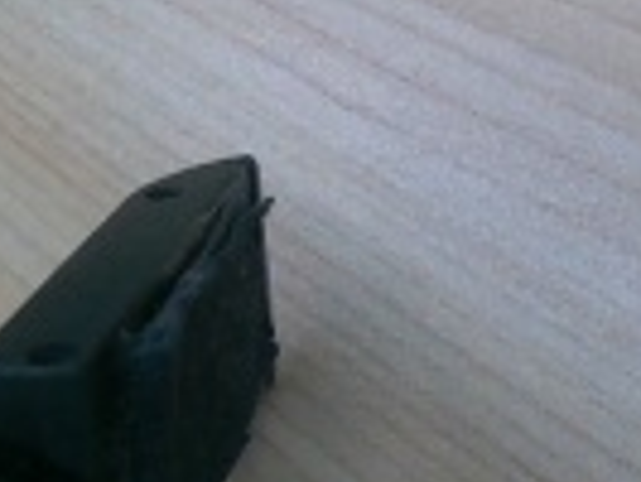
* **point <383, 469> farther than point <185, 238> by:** 27 mm
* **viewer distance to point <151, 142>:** 126 mm
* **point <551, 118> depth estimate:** 116 mm
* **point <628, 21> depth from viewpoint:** 119 mm
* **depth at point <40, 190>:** 126 mm
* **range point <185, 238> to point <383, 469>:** 39 mm
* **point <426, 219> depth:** 114 mm
